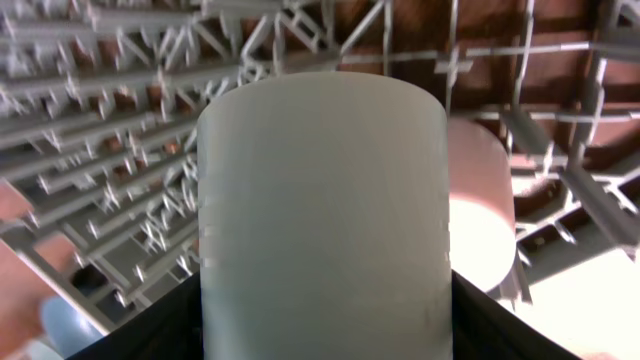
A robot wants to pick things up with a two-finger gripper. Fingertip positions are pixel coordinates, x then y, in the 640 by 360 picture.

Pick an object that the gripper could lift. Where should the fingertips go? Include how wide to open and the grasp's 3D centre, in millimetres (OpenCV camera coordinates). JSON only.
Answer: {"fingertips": [[155, 243], [175, 274]], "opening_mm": 35, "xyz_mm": [-138, 73, 295]}

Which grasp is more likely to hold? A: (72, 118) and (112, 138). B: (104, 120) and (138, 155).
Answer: A

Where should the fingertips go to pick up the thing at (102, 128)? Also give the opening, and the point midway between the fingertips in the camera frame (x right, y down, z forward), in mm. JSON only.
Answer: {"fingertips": [[82, 104], [105, 154]], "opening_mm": 41, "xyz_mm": [-177, -39, 255]}

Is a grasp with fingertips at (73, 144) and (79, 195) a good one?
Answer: Yes

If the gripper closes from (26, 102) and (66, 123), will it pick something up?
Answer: No

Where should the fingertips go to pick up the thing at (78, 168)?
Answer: [[67, 153], [89, 190]]

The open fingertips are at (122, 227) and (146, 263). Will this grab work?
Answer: No

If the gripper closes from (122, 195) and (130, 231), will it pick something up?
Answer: Yes

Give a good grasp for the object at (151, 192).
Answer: [[111, 196], [135, 229]]

